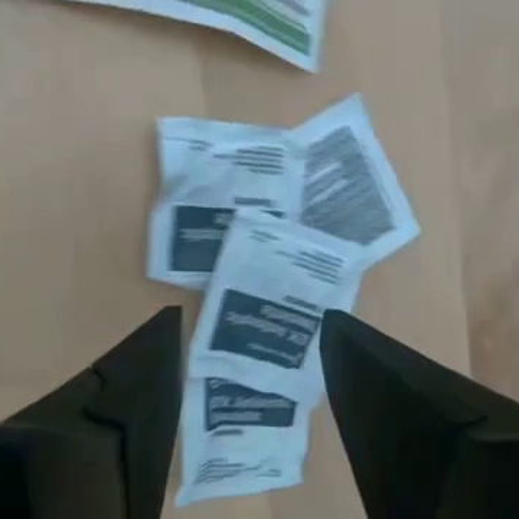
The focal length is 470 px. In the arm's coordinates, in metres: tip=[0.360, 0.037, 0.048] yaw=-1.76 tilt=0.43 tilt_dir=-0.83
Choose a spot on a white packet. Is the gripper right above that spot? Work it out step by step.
White packet: pixel (287, 276)
Going straight down, the gripper lands at: (211, 315)
Offset right in the picture: about 0.026 m
Offset up in the picture: about 0.012 m
Picture right, in the arm's axes = (cos(yaw), sin(yaw)) = (cos(-1.76), sin(-1.76)) = (-0.188, -0.982)
Picture up, in the arm's axes = (-sin(yaw), cos(yaw)) = (0.982, -0.188)
Move = offset right * picture right + offset up * picture up = 0.026 * (-0.188, -0.982) + 0.012 * (0.982, -0.188) = (0.007, -0.028) m
Target = tip + move = (0.360, 0.037) + (0.007, -0.028) = (0.367, 0.009) m
Distance to move = sqrt(0.007^2 + (-0.028)^2) = 0.029 m
Lined up (within 0.02 m)? 0.029 >= 0.02, so no
